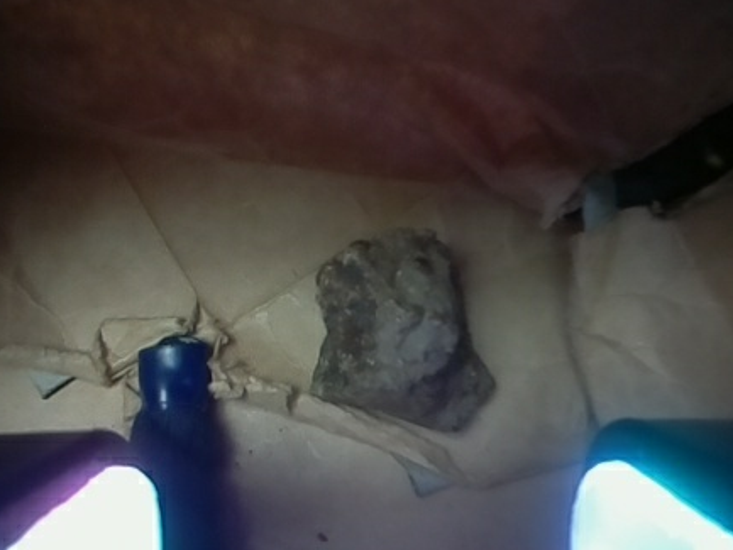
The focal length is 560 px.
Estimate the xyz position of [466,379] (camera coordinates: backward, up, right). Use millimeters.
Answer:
(-102, -19, 18)

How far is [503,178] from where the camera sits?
0.112 meters

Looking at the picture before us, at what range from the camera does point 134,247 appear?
12.0 cm

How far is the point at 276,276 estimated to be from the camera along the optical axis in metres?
0.118

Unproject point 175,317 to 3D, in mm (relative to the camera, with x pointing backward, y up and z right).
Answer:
(-116, -9, -40)

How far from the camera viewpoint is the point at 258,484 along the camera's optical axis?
0.107m

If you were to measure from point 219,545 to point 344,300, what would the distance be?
0.053 metres

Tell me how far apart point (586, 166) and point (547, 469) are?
5.7 centimetres

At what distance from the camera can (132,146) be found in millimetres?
126

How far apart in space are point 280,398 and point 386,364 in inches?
1.03

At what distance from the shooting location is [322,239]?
4.71 inches

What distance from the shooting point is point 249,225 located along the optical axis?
12.1 centimetres

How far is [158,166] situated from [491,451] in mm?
94

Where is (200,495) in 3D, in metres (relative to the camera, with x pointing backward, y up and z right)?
(-0.104, -0.042, -0.031)

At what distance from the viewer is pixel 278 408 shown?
11.1 centimetres

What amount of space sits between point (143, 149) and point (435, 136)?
0.218ft

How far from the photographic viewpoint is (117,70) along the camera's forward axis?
0.378 ft

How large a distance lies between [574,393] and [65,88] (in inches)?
4.88
